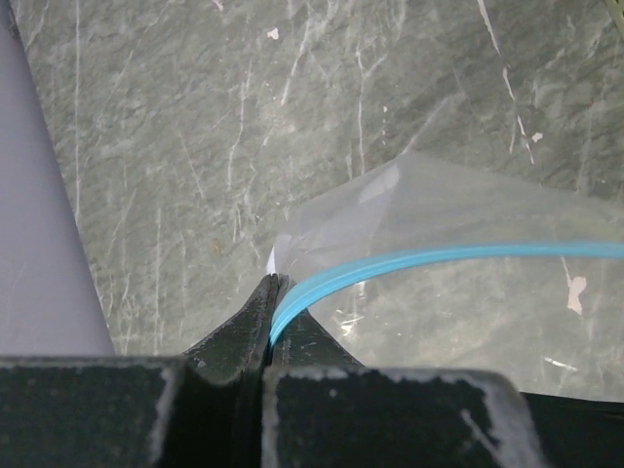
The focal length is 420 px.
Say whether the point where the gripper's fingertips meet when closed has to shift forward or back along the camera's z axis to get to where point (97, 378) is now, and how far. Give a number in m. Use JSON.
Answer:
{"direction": "back", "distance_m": 0.116}

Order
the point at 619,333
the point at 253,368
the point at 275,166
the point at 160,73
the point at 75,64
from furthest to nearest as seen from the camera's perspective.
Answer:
the point at 75,64 → the point at 160,73 → the point at 275,166 → the point at 619,333 → the point at 253,368

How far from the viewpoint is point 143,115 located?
0.472 meters

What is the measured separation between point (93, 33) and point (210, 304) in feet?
1.139

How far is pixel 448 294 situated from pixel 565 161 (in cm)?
14.5

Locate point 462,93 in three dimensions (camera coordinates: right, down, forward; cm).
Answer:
(12.9, -12.1, 36.4)

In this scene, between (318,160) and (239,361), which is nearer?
(239,361)

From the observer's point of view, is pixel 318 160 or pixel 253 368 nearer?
pixel 253 368

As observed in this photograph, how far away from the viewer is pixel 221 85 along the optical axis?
438 millimetres

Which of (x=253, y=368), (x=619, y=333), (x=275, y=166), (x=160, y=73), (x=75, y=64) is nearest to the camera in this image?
(x=253, y=368)

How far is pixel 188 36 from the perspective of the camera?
444 millimetres

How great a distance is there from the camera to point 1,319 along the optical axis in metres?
0.432

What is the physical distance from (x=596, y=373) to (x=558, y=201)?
147 mm

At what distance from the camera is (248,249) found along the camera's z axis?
1.461 ft

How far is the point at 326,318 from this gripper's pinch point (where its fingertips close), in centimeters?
28.3

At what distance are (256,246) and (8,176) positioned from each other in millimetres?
315

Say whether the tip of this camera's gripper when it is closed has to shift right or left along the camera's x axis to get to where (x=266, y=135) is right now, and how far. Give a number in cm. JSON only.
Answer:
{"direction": "left", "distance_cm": 3.5}

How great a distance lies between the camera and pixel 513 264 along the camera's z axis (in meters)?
0.364

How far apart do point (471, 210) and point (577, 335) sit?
0.135 metres

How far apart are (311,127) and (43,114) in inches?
15.27

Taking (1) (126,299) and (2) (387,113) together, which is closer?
(2) (387,113)

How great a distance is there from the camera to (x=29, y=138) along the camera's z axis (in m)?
0.520

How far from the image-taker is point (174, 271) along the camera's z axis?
47.9cm

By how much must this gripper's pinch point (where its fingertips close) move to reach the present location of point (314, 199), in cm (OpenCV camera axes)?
(1.3, -5.2, 26.8)

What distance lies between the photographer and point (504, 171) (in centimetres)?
36.0

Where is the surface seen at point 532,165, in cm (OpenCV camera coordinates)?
(18.2, -5.7, 35.2)

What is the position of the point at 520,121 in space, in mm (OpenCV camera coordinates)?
(172, -93, 352)
